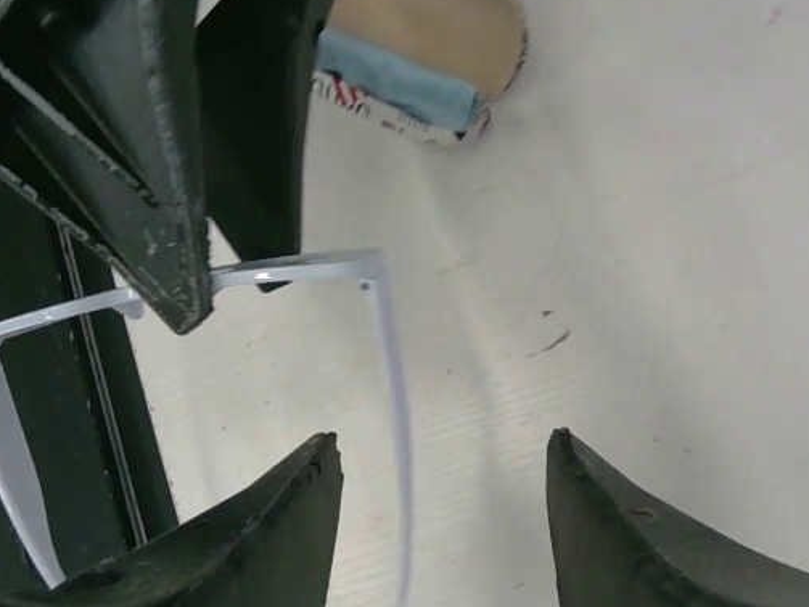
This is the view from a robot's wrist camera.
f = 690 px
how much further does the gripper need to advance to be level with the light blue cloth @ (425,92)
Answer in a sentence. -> The axial distance from the jaws to the light blue cloth @ (425,92) is 281mm.
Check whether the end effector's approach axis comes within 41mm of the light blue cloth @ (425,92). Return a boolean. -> False
